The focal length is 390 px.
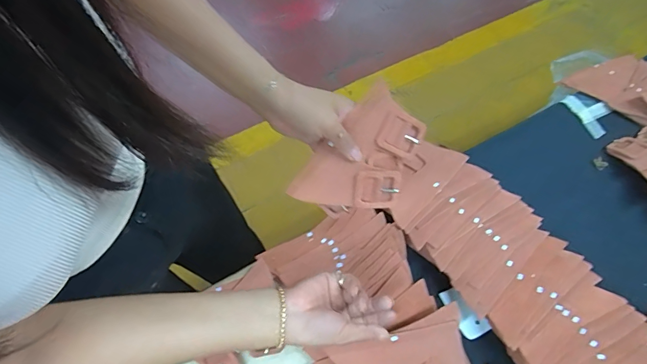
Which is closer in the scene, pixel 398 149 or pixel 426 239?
pixel 398 149

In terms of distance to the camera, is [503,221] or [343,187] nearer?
[343,187]

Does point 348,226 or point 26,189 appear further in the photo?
point 348,226

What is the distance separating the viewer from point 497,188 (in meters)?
0.586

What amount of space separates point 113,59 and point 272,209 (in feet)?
4.291

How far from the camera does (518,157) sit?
0.672 meters

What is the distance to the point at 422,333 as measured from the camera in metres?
0.457

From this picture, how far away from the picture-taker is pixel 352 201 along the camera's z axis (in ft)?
1.489

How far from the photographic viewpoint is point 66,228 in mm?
259

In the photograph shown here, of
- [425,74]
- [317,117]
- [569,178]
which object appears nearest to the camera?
[317,117]

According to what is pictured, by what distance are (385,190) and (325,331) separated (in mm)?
167

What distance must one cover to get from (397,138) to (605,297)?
364 millimetres

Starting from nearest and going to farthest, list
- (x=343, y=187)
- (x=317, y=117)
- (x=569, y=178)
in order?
(x=317, y=117)
(x=343, y=187)
(x=569, y=178)

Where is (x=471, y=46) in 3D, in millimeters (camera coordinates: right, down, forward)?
(683, -622, 1792)

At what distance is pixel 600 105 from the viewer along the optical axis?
704 mm

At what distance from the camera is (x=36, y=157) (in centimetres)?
21.9

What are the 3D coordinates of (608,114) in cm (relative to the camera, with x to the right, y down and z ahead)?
(51.0, -12.0, 69.6)

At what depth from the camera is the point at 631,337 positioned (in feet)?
1.610

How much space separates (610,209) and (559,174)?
90 mm

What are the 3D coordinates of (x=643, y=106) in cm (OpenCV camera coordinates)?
(55.5, -13.1, 67.7)

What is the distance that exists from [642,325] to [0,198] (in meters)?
0.671

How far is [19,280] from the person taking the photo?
236mm

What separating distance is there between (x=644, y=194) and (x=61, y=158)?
2.565ft
